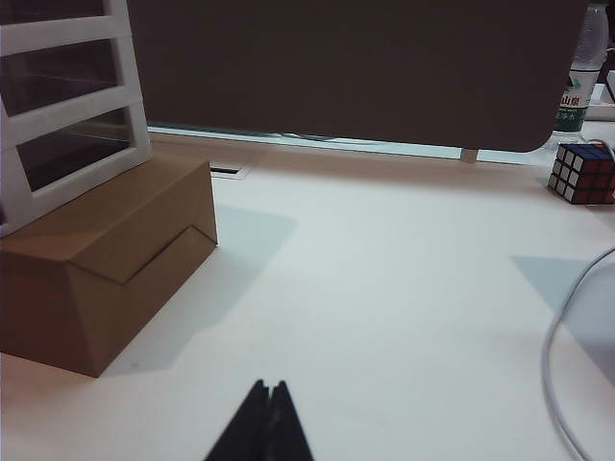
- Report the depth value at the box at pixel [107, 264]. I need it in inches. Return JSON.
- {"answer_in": 11}
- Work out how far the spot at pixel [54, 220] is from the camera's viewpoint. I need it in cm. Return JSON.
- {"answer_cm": 28}
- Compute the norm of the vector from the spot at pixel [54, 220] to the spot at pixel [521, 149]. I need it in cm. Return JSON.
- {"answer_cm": 56}
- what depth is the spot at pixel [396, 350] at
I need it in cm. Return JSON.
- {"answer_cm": 32}
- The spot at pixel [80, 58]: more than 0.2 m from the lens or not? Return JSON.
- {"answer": true}
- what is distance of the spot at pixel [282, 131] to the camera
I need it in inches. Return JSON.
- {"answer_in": 27}
